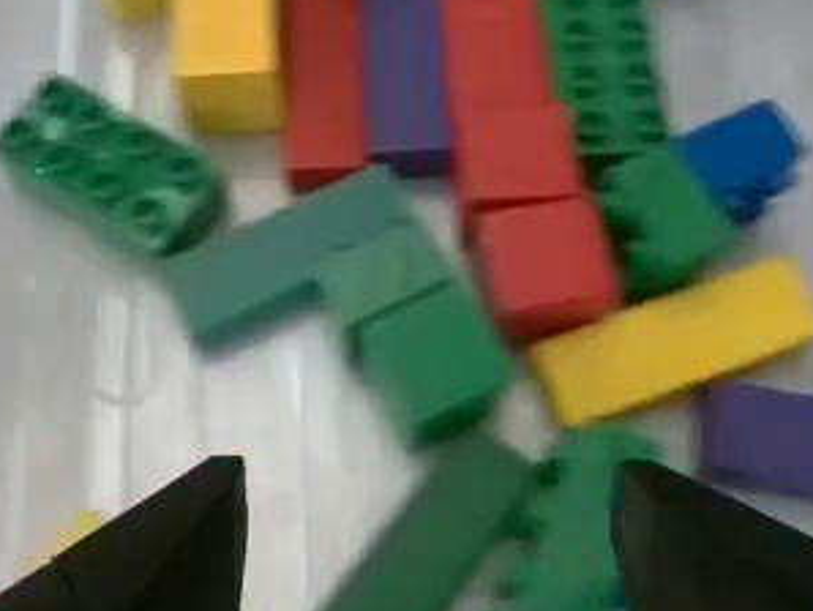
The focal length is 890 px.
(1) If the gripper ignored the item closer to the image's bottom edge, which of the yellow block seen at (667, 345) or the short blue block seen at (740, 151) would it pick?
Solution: the short blue block
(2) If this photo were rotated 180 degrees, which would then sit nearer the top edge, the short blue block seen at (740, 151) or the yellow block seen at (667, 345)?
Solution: the yellow block
